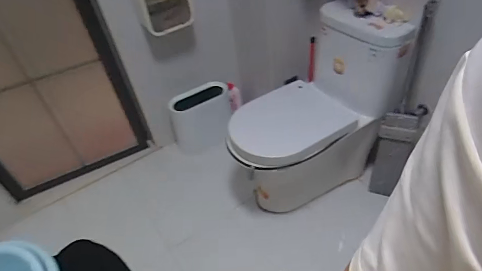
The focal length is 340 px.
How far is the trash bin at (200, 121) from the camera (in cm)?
178.2
